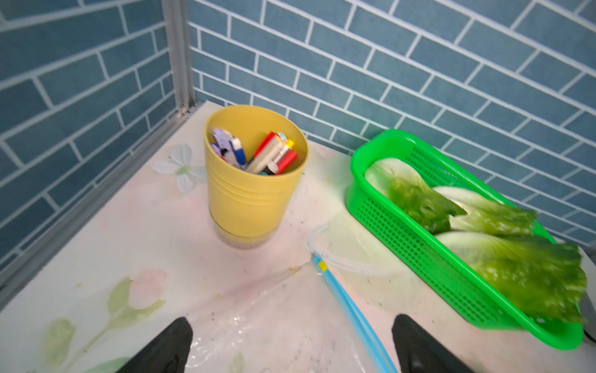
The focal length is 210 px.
the green basket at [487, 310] side relative to gripper (left/right): Right.
the green basket forward offset from fingertips along the gripper's pointing direction: 14.1cm.
